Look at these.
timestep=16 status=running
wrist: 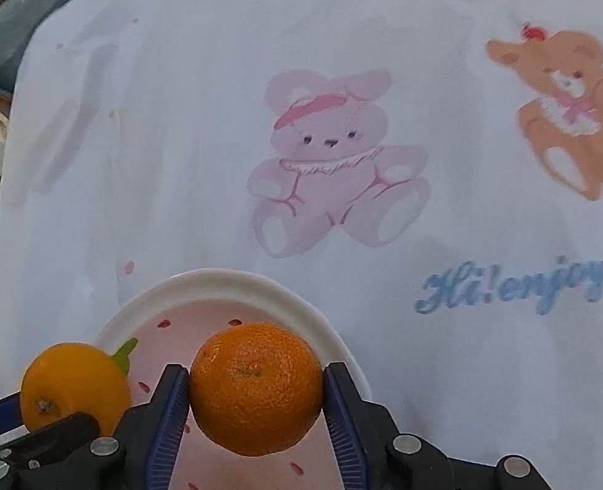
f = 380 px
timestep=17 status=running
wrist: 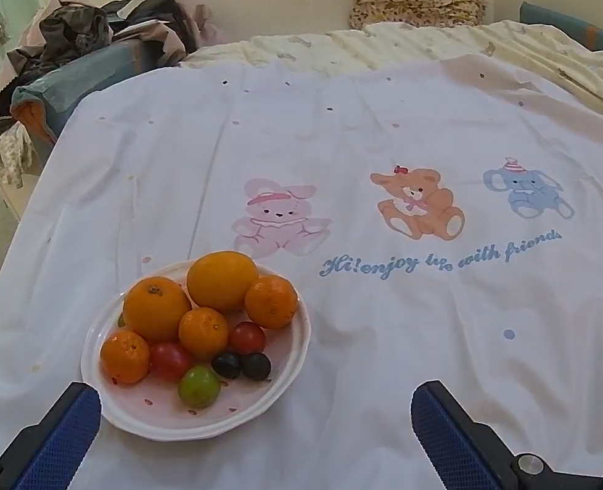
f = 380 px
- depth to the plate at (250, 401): 26.4 cm
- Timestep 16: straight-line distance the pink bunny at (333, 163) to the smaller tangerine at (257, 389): 15.9 cm
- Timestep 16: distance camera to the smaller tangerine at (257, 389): 9.9 cm
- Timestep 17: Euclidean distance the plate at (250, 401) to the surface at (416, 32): 120.4 cm
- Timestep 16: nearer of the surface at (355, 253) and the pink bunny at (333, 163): the surface at (355, 253)
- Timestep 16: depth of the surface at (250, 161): 25.1 cm
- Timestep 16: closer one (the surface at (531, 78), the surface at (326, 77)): the surface at (531, 78)
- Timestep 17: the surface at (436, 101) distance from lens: 66.2 cm
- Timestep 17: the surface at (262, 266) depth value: 36.0 cm
